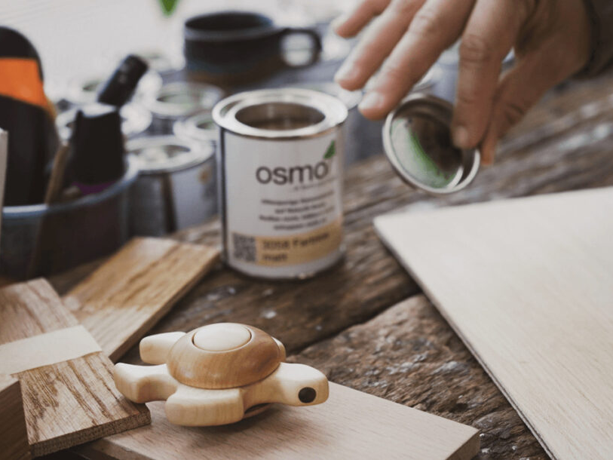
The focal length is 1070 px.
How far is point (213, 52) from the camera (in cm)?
85.2
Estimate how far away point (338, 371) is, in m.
0.553
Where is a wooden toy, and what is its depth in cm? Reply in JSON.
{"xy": [218, 375], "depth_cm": 47.6}
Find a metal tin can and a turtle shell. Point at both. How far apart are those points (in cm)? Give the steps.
Metal tin can: pixel (280, 182), depth ≈ 59.9 cm
Turtle shell: pixel (225, 357), depth ≈ 47.8 cm
Difference across the image ≈ 8.6 cm
Depth difference = 59.9 − 47.8 = 12.1 cm
Straight-line distance = √(difference across the image² + depth difference²) = √(8.6² + 12.1²) = 14.8 cm
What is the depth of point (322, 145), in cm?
59.7
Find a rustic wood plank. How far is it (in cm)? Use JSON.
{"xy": [136, 290], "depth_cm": 60.3}
